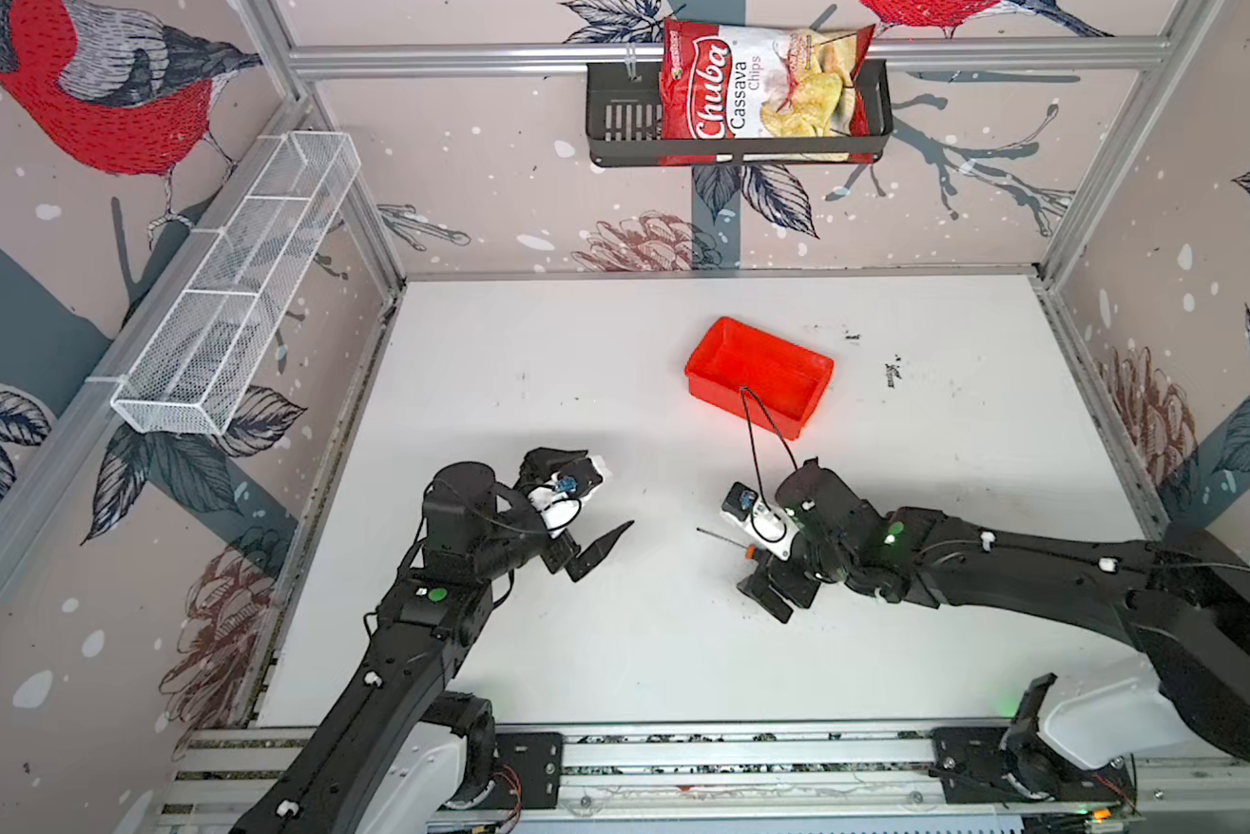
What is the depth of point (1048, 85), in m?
1.014
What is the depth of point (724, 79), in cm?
89.1
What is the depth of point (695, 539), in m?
0.928
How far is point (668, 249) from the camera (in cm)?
124.3
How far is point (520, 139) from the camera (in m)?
1.074
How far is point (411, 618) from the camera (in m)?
0.592
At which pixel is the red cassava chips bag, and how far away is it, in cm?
(721, 79), 89.0 cm
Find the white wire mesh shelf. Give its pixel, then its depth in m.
(259, 253), 0.829 m
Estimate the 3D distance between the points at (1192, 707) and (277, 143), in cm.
108.6
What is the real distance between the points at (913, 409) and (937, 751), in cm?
46.5
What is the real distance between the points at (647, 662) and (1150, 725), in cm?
51.9
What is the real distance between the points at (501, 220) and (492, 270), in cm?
12.9
